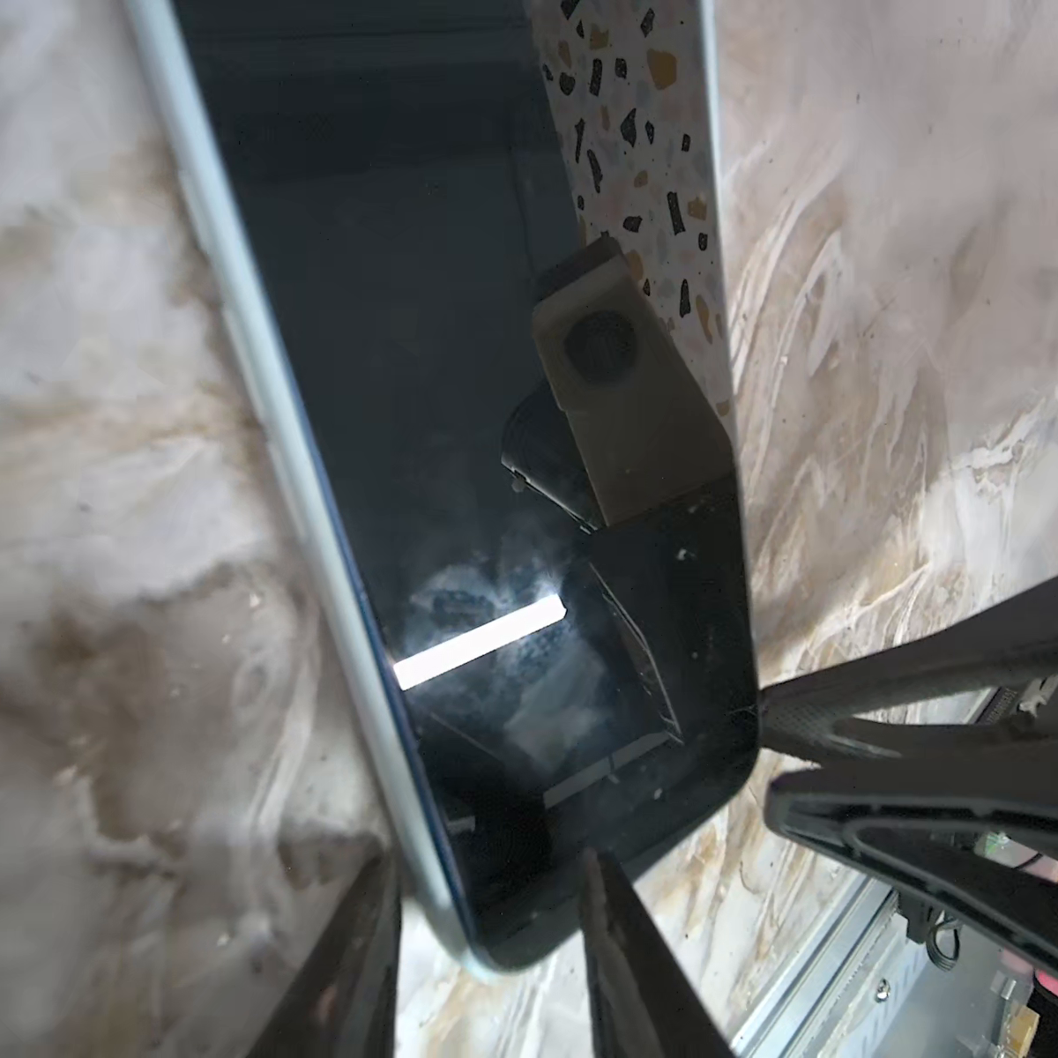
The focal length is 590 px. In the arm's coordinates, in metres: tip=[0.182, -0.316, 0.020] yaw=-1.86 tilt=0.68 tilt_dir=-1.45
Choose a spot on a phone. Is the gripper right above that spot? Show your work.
Phone: at (524, 504)
Going straight down, the gripper lands at: (476, 888)
Error right in the image ≈ 0.010 m
Error up in the image ≈ 0.057 m
Image right, in the arm's axes = (cos(yaw), sin(yaw)) = (cos(-1.86), sin(-1.86)) = (-0.285, -0.958)
Image up, in the arm's axes = (-sin(yaw), cos(yaw)) = (0.958, -0.285)
Move = error right × image right + error up × image up = 0.010 × (-0.285, -0.958) + 0.057 × (0.958, -0.285) = (0.052, -0.026) m
Target = tip + move = (0.182, -0.316) + (0.052, -0.026) = (0.234, -0.342) m
Distance to move = √(0.052² + (-0.026)²) = 0.058 m
Lined up (within 0.02 m)? 0.058 ≥ 0.02, so no
